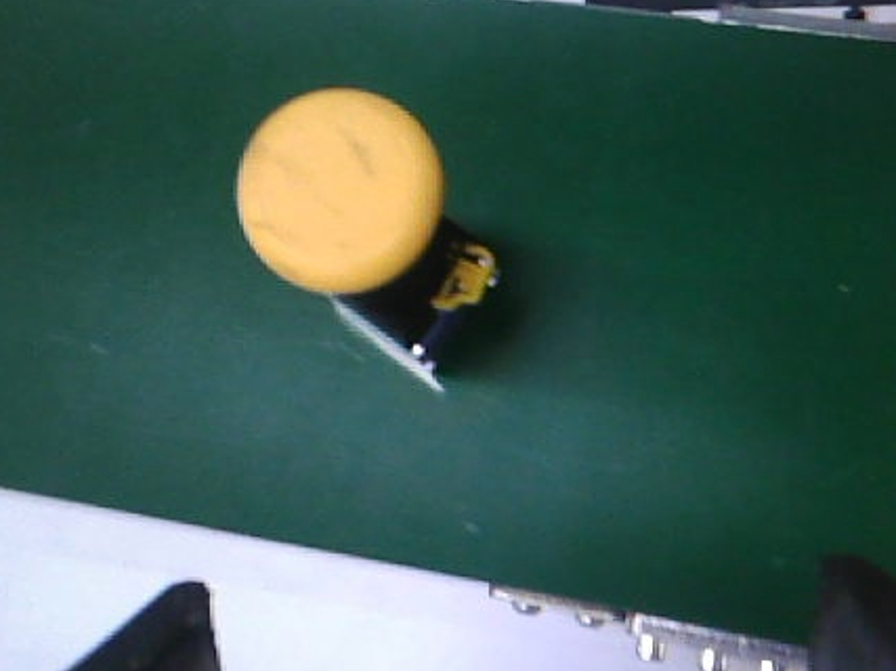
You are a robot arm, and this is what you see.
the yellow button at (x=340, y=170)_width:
3.4 cm
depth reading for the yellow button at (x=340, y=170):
17.1 cm
